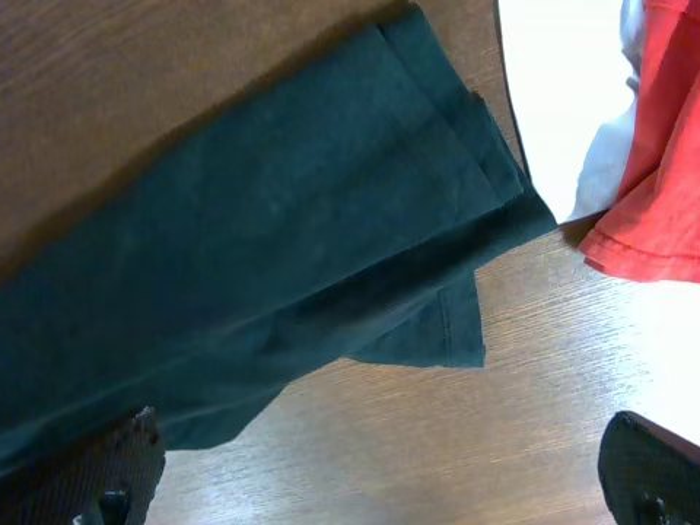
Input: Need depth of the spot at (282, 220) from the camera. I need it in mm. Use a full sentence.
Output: The camera sees the spot at (282, 220) at a depth of 292 millimetres.
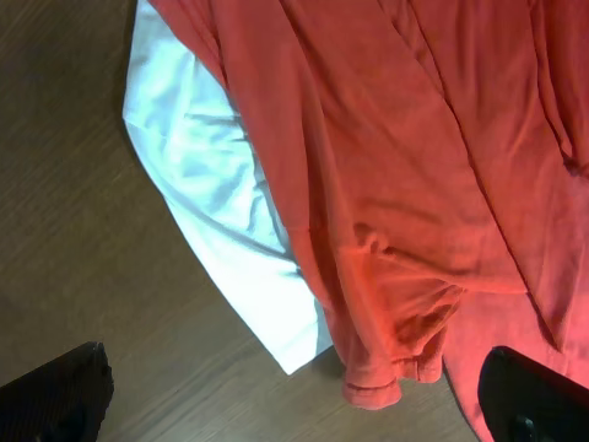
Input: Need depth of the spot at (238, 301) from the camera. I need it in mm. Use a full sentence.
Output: The camera sees the spot at (238, 301) at a depth of 292 millimetres.
